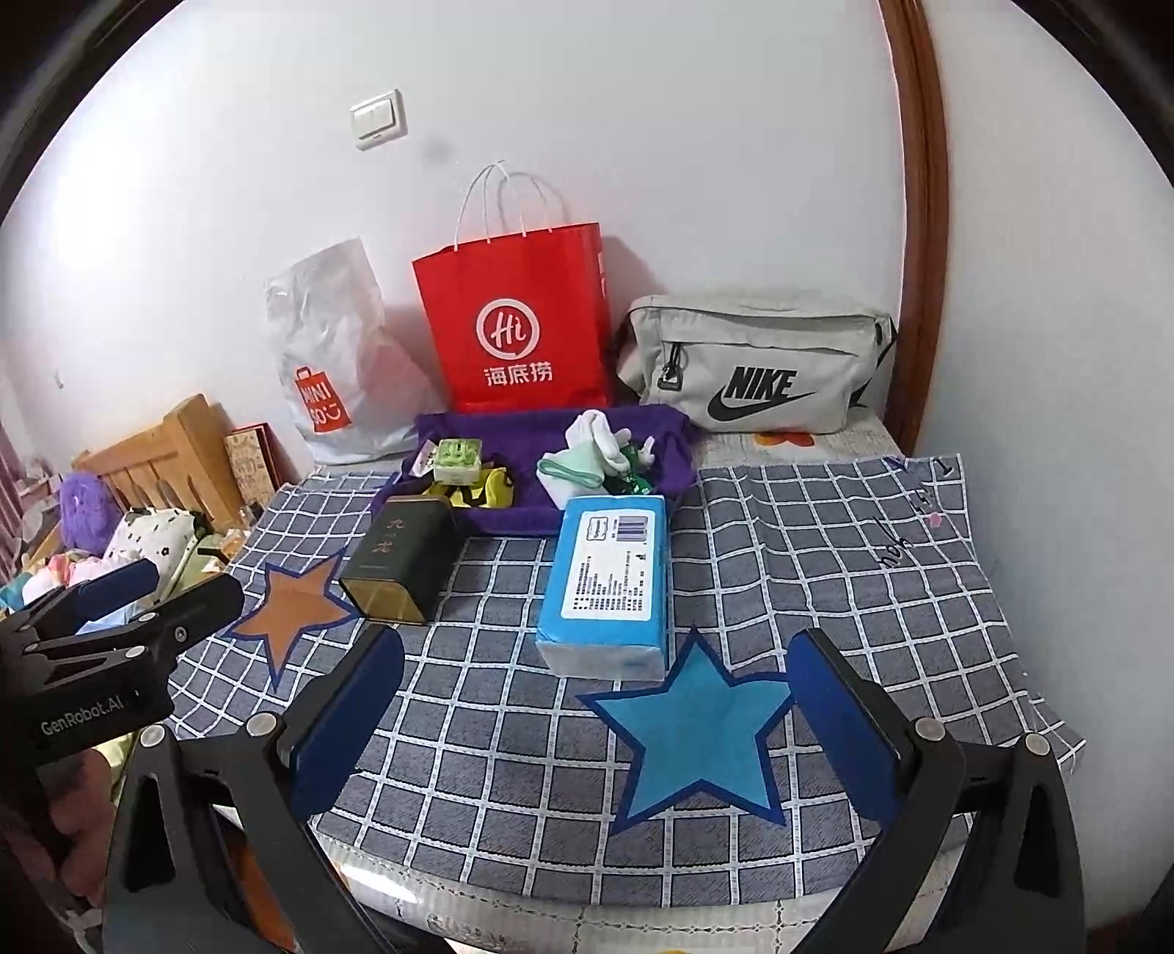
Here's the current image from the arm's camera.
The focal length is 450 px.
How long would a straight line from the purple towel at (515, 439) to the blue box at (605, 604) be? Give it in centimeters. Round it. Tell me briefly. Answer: roughly 35cm
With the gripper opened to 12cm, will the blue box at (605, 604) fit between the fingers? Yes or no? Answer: Yes.
